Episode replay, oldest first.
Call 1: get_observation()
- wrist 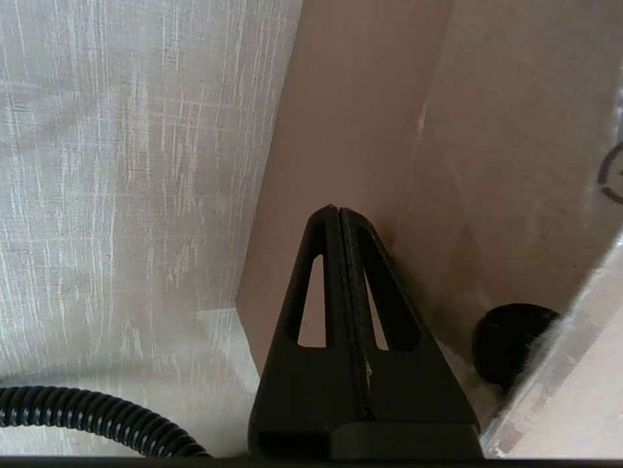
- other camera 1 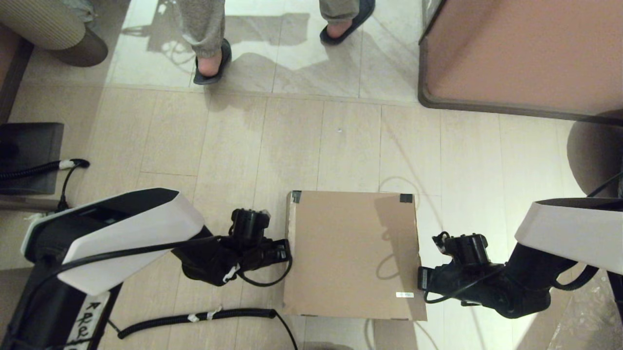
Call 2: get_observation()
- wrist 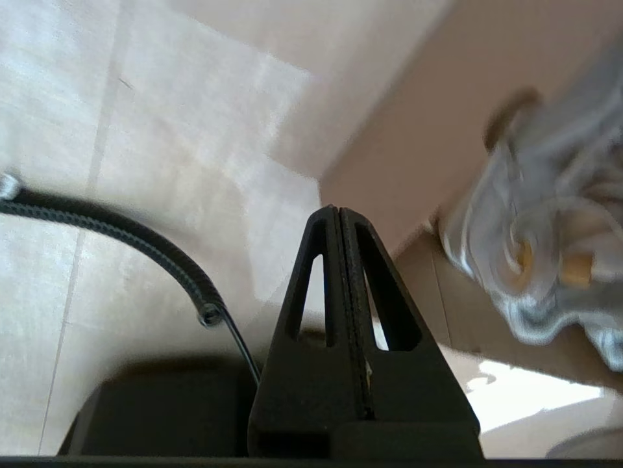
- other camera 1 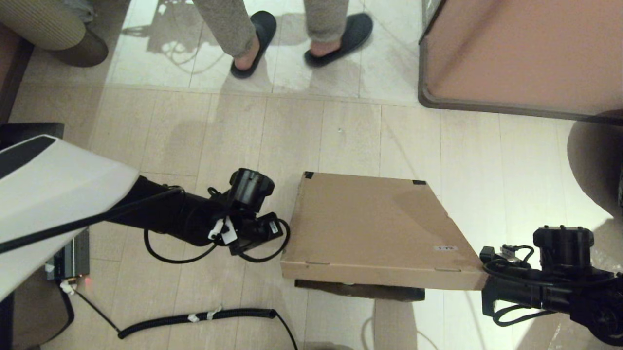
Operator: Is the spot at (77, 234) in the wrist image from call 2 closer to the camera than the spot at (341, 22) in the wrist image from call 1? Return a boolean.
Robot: False
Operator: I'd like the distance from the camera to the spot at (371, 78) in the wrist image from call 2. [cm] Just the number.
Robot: 30.3
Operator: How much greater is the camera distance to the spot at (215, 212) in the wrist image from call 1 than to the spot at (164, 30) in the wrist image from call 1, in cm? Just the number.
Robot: 6.8
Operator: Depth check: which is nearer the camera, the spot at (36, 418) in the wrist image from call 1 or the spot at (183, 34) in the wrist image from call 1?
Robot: spot at (183, 34) in the wrist image from call 1
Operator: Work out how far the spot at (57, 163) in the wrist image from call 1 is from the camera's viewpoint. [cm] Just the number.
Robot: 17.5
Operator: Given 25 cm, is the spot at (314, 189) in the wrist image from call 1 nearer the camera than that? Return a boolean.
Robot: True
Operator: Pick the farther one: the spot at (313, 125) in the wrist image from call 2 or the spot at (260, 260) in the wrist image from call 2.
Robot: spot at (260, 260) in the wrist image from call 2
